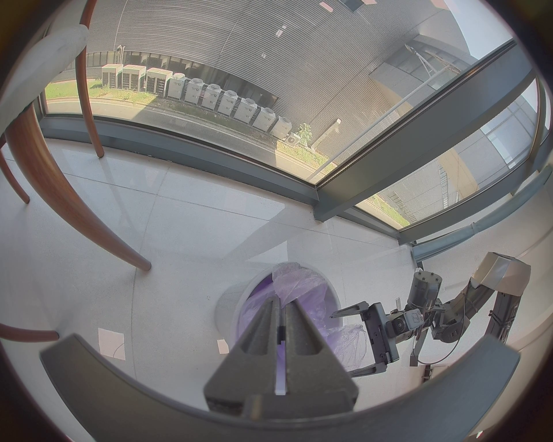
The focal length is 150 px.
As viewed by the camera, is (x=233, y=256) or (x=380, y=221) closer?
(x=233, y=256)

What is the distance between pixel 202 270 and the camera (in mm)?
362

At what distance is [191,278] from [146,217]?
0.676 feet

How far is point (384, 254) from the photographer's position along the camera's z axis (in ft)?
3.516

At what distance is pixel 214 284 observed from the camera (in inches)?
14.42

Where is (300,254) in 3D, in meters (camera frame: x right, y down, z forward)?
(0.094, 0.128, 0.579)

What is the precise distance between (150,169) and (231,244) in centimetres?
35.5

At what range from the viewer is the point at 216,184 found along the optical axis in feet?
1.581

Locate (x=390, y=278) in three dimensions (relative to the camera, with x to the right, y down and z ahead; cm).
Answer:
(94.4, 47.0, 100.9)

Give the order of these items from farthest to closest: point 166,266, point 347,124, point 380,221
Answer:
point 380,221, point 347,124, point 166,266

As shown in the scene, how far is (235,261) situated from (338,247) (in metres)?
0.539

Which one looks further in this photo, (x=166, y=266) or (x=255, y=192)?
(x=255, y=192)

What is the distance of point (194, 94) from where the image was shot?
0.315m

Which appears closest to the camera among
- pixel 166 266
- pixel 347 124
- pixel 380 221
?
pixel 166 266

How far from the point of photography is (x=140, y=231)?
0.994 ft

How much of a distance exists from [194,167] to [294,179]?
1.342ft

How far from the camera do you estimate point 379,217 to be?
108.2cm

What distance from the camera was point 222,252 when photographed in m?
0.413

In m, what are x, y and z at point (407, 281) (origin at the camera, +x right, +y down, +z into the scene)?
(1.514, 0.687, 1.314)

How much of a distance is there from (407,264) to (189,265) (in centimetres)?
220.5

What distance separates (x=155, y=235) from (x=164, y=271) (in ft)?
0.318

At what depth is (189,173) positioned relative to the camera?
0.440m

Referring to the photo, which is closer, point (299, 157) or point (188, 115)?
point (188, 115)
